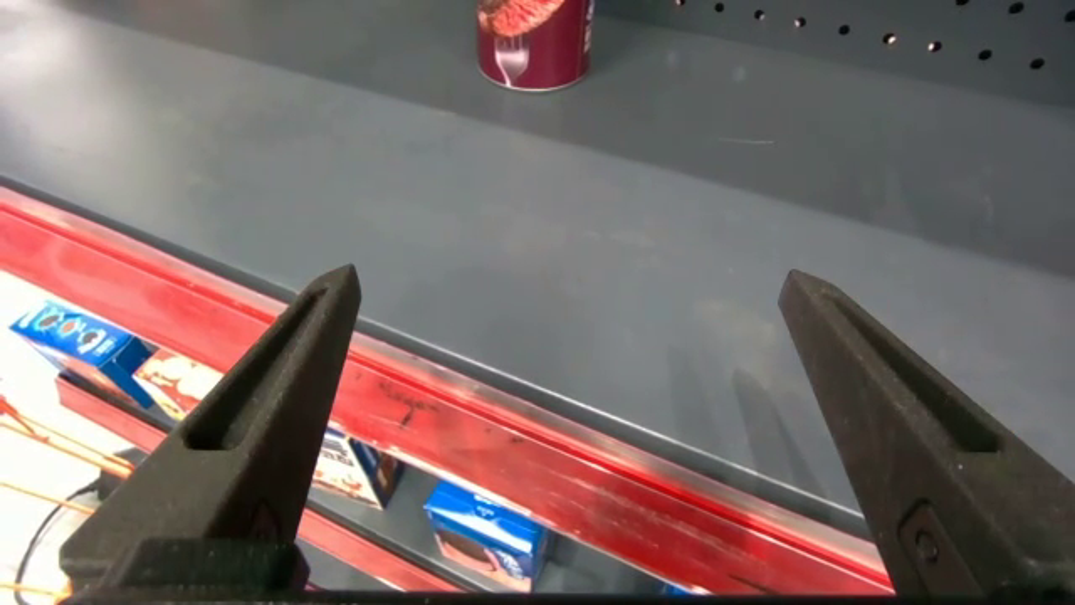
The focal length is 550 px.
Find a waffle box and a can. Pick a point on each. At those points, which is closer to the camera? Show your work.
Waffle box: pixel (491, 538), depth ≈ 41.6 cm
Can: pixel (531, 31), depth ≈ 26.1 cm
Comparison: 26.1 < 41.6
Closer to the camera: can
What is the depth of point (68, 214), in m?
0.21
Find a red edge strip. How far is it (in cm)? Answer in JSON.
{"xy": [412, 409], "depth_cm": 17.8}
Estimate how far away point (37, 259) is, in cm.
23.2
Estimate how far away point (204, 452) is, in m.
0.07
